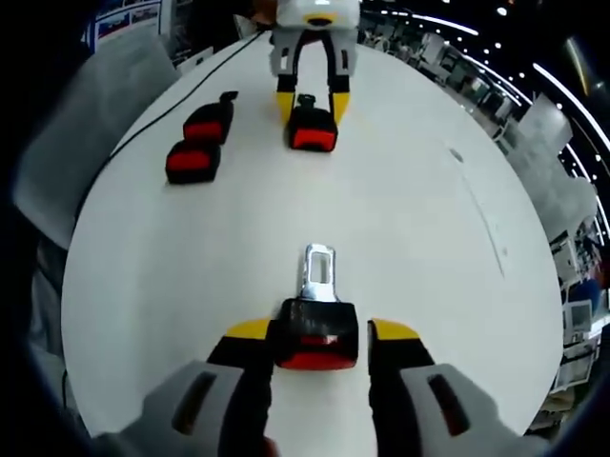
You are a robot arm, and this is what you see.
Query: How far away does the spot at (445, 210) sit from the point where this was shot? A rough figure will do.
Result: 22 centimetres
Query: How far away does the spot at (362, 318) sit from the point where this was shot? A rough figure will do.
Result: 14 centimetres
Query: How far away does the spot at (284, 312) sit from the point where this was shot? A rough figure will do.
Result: 11 centimetres
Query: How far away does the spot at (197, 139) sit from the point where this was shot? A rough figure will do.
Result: 16 centimetres
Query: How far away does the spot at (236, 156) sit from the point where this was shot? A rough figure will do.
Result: 19 centimetres
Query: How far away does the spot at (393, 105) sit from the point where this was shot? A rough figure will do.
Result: 35 centimetres
